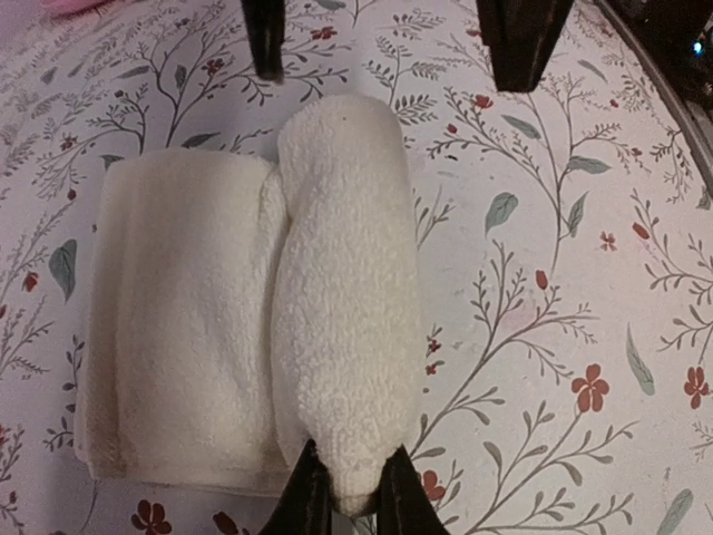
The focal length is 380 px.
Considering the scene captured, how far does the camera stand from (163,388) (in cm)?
11.4

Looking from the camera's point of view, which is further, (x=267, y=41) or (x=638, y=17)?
(x=638, y=17)

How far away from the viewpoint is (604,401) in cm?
11.7

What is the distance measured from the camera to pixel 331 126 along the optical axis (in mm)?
118

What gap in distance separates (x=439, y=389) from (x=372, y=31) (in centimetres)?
22.2

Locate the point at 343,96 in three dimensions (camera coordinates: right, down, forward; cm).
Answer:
(-0.3, -5.8, 12.4)

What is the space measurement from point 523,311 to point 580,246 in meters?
0.045

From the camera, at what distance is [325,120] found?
0.120 meters

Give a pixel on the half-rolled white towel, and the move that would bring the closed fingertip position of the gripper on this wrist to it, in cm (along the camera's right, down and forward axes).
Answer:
[334, 312], offset (-0.5, -3.9, -0.1)

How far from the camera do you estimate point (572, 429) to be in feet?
0.372

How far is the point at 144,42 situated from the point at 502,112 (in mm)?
267

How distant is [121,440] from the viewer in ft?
0.357

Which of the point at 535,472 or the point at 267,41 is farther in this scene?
the point at 535,472

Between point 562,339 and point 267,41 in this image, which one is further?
point 562,339

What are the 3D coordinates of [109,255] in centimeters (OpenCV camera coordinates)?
(-10.1, -0.3, 13.6)

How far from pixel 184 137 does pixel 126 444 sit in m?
0.149

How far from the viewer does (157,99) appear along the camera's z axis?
0.645 feet

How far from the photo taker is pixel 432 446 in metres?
0.114
